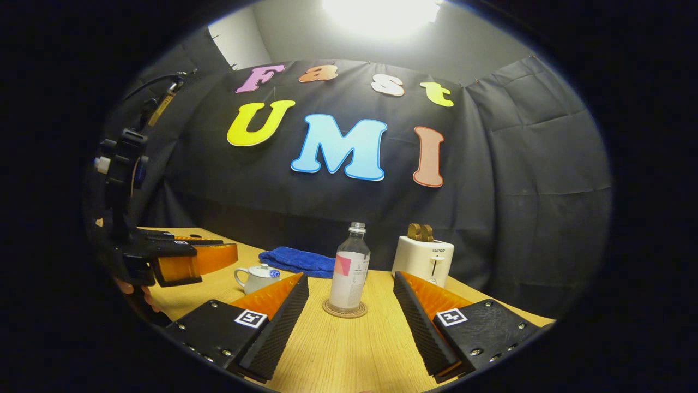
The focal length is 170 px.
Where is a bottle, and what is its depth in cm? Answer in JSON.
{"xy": [352, 257], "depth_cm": 26.1}
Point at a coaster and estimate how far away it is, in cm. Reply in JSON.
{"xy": [360, 313], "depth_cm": 25.9}
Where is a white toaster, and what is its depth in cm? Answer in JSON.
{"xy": [422, 257], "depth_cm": 36.0}
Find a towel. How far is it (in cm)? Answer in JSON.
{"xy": [284, 258], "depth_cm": 46.4}
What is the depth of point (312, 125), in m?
0.640
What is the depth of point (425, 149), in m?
0.645
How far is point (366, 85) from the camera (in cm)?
69.8
